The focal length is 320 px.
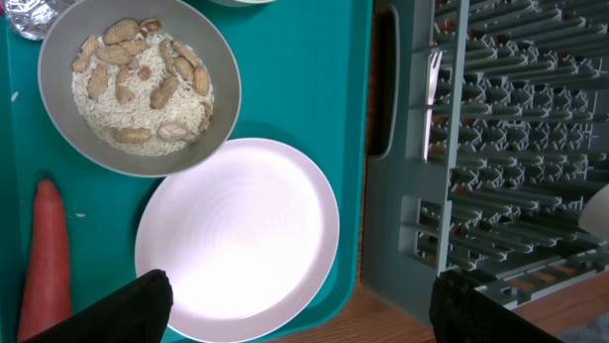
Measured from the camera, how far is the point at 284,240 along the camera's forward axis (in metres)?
0.320

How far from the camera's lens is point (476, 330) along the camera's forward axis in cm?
7.2

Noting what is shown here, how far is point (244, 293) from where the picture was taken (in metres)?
0.307

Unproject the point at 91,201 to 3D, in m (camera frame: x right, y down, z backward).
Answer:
(-0.162, 0.023, -0.242)

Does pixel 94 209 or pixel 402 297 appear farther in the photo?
pixel 402 297

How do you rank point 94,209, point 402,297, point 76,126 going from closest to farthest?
1. point 76,126
2. point 94,209
3. point 402,297

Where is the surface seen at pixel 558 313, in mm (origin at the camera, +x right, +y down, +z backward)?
(501, 280, -629)

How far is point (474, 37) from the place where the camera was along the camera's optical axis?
0.410m

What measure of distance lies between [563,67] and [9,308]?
1.892 ft

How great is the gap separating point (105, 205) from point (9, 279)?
0.242ft

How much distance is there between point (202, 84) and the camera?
25.2 centimetres

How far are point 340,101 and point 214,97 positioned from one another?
13.3 cm

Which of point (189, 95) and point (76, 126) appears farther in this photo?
point (189, 95)

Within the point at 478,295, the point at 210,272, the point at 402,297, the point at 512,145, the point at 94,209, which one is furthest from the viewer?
the point at 512,145

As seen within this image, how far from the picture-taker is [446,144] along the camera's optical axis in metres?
0.282

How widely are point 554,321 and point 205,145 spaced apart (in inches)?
29.43

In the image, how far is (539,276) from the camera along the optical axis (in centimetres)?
41.8

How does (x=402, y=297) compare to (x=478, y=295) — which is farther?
(x=402, y=297)

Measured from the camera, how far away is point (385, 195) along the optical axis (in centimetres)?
34.4

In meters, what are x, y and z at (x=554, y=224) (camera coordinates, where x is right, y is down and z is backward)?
(0.389, 0.083, -0.499)

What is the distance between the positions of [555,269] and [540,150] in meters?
0.173

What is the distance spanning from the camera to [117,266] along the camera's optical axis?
25.6 centimetres

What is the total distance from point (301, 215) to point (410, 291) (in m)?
0.133
